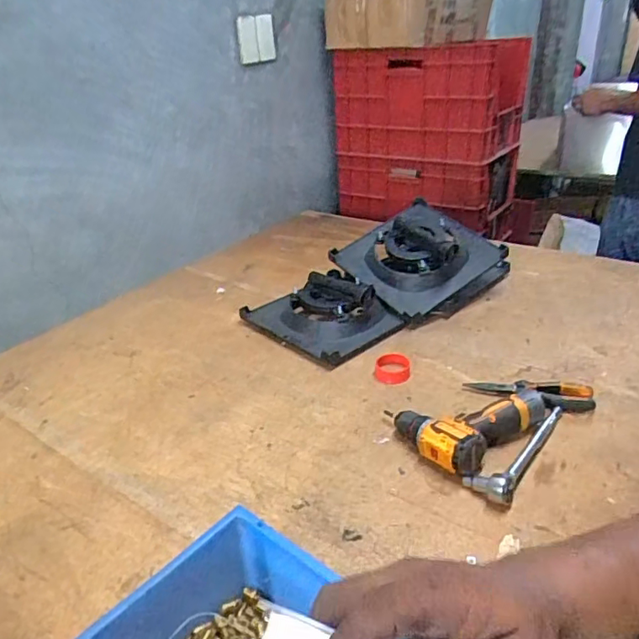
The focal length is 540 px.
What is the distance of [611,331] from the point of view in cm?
108.9

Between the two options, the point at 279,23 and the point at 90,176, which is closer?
the point at 90,176

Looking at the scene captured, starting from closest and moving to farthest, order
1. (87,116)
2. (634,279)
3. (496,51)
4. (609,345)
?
(609,345)
(87,116)
(634,279)
(496,51)

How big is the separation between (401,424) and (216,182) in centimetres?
101.8

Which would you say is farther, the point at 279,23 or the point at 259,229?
the point at 259,229

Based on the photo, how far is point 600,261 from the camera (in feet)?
4.62

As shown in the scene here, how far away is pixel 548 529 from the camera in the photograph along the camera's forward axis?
688 millimetres

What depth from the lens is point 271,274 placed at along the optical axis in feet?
4.85

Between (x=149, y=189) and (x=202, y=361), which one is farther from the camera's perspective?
(x=149, y=189)

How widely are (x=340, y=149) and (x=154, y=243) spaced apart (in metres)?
0.81

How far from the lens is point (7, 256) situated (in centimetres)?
110.7

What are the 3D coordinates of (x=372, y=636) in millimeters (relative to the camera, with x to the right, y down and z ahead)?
(21, 129, 220)

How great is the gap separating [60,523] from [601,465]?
0.76 meters

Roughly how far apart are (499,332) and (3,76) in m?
1.08

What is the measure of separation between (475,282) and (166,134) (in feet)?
2.79

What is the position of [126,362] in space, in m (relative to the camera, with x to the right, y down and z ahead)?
(-0.393, 0.088, 1.102)

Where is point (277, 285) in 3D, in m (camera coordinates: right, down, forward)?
(-0.109, -0.089, 1.418)

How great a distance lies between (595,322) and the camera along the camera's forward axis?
1118 mm

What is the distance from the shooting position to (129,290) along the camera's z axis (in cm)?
136.7

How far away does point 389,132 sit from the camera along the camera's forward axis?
1814mm

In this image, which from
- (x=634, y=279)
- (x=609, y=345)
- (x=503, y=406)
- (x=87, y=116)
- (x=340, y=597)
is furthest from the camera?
(x=634, y=279)

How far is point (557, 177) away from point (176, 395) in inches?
91.86

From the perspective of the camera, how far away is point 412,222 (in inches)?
50.64
